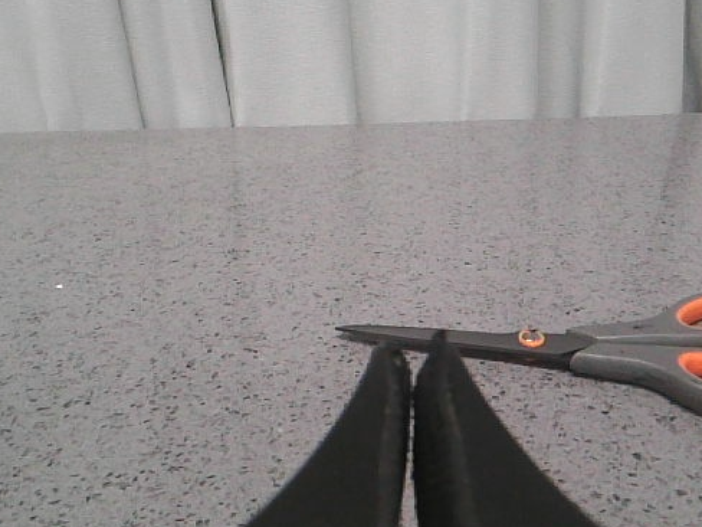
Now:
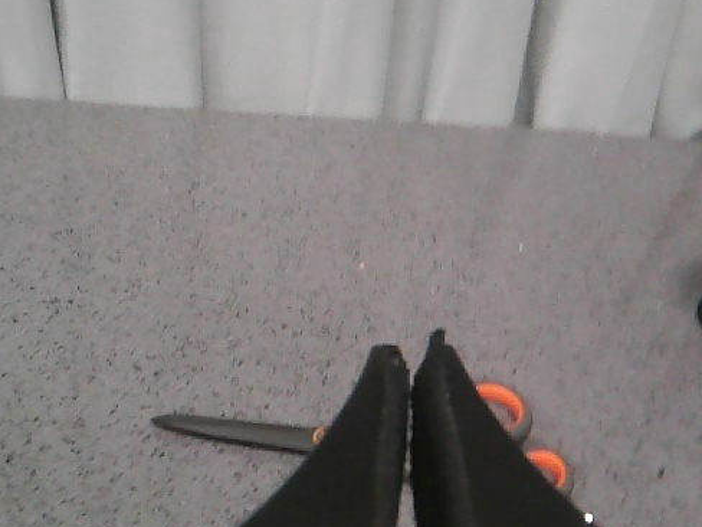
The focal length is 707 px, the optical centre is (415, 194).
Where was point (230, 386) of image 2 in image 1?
[417, 308]
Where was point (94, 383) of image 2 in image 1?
[274, 308]
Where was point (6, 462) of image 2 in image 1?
[187, 367]
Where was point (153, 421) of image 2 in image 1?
[338, 334]
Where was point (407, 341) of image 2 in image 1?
[610, 271]
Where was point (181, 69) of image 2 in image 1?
[338, 83]
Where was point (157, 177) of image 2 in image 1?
[322, 168]
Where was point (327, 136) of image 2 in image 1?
[484, 133]
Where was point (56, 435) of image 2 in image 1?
[238, 346]
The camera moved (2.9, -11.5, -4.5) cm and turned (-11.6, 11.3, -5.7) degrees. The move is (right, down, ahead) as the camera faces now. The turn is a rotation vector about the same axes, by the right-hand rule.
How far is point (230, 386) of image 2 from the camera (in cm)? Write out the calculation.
Match in image 1: (417, 308)
Lens distortion: small
With the camera's turn undone = (417, 308) rotated by (11.6, -11.3, 5.7) degrees = (272, 157)
Shift in y = 157 - 386 = -229 px
Pixels from centre = 157 - 194 = -37 px
Depth = (focal length * move down - pixels from centre * move ahead) / shift = (707 * (-11.5) - (-37) * (-4.5)) / (-229) = (-8130.5 - 166.5) / (-229) = -8297 / (-229) = 36.2 cm
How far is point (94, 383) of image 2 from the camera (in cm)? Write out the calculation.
Match in image 1: (274, 308)
Lens distortion: small
With the camera's turn undone = (274, 308) rotated by (11.6, -11.3, 5.7) degrees = (119, 144)
Shift in y = 144 - 383 = -239 px
Pixels from centre = 144 - 194 = -50 px
Depth = (focal length * move down - pixels from centre * move ahead) / shift = (707 * (-11.5) - (-50) * (-4.5)) / (-239) = (-8130.5 - 225) / (-239) = -8355.5 / (-239) = 35.0 cm
